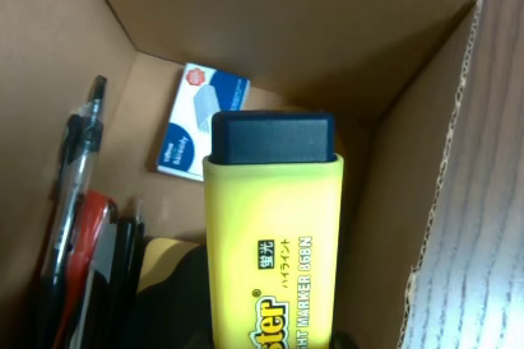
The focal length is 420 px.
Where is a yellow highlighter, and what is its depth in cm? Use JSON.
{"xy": [272, 166], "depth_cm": 7.1}
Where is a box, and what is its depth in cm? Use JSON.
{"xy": [212, 92], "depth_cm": 19.4}
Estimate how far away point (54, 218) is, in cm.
17.7
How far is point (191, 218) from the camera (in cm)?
19.8
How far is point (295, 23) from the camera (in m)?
0.153
